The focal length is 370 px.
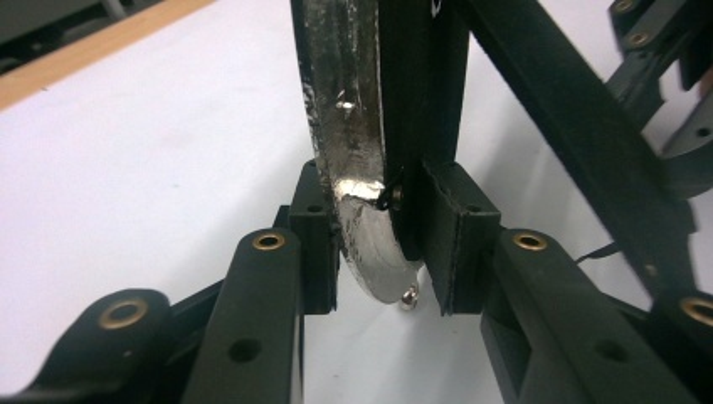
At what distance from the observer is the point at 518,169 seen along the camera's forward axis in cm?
21.1

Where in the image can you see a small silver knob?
(407, 298)

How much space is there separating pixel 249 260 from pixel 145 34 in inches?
15.50

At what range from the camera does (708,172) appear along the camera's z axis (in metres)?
0.121

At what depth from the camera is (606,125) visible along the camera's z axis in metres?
0.109

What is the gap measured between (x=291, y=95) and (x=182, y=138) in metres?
0.081

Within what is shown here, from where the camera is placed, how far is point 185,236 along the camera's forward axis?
0.185 m

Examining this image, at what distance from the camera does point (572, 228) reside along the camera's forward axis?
18.3 centimetres

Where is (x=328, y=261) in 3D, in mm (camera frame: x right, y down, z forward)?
(-6, 14, 84)

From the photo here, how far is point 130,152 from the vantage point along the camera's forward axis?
0.748 feet

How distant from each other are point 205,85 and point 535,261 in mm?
274

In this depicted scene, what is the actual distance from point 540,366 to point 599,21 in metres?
0.390

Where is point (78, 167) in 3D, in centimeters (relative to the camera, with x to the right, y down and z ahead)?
(-16.9, -2.1, 22.0)

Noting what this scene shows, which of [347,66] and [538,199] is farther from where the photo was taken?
[538,199]

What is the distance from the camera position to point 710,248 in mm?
173

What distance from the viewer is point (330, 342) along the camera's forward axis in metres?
0.149

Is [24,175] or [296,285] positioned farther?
[24,175]

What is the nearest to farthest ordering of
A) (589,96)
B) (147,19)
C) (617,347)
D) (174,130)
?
(617,347)
(589,96)
(174,130)
(147,19)
